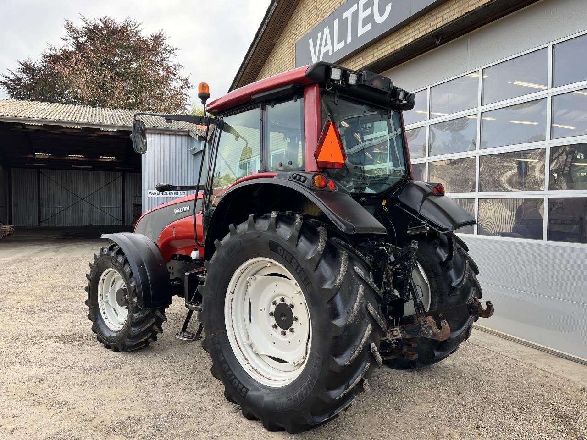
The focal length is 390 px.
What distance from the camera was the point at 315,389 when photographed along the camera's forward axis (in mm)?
2070

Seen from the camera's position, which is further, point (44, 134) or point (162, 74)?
point (162, 74)

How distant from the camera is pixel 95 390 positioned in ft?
9.48

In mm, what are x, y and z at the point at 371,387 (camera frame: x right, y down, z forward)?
(594, 1277, 2980)

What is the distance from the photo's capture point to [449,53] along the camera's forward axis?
5254 millimetres

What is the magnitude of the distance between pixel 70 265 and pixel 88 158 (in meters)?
14.9

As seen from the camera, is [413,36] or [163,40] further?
[163,40]

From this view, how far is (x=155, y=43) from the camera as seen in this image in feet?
90.7

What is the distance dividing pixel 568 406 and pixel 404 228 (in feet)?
5.55

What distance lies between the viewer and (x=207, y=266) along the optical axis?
268 cm

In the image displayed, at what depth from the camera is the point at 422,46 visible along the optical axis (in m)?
5.52

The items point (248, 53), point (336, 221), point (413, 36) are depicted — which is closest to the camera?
point (336, 221)

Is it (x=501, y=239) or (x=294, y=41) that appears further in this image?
(x=294, y=41)

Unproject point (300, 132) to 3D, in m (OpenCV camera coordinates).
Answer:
(0.04, -0.57, 2.55)

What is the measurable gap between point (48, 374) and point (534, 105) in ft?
17.3

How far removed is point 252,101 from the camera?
289cm

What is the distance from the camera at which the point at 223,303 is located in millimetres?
2631

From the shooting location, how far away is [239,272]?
2.59 meters

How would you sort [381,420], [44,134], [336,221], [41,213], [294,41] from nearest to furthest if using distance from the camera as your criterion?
[336,221] → [381,420] → [294,41] → [44,134] → [41,213]

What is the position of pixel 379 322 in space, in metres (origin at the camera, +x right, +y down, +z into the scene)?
(0.46, 0.55, 2.08)

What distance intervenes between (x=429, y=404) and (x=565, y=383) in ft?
4.27

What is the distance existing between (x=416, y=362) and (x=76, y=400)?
2.56 metres

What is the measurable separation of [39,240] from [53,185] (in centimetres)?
1169
